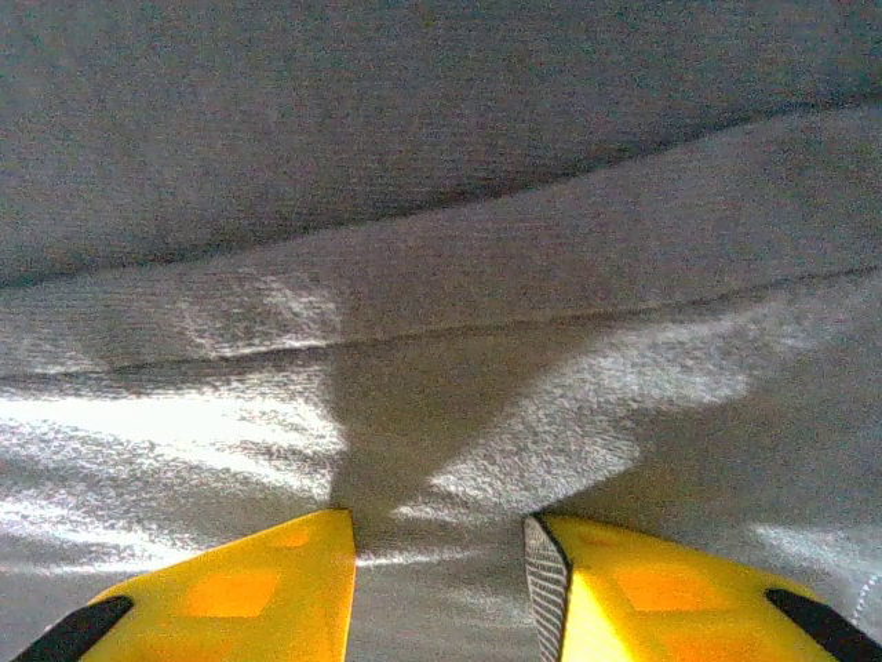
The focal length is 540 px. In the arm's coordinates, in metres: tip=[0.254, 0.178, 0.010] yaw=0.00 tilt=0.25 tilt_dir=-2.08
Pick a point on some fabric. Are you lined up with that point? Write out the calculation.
Fabric: at (636, 341)
Spot straight below the gripper: (444, 524)
Error right in the picture ≈ 0.024 m
Error up in the picture ≈ 0.040 m
Picture right, in the arm's axes = (cos(yaw), sin(yaw)) = (cos(0.00), sin(0.00)) = (1.000, 0.000)
Picture up, in the arm's axes = (-sin(yaw), cos(yaw)) = (0.000, 1.000)
Move = error right × picture right + error up × picture up = 0.024 × (1.000, 0.000) + 0.040 × (0.000, 1.000) = (0.024, 0.040) m
Target = tip + move = (0.254, 0.178) + (0.024, 0.040) = (0.278, 0.218) m
Distance to move = √(0.024² + 0.040²) = 0.047 m
Lined up (within 0.02 m)? 0.047 ≥ 0.02, so no
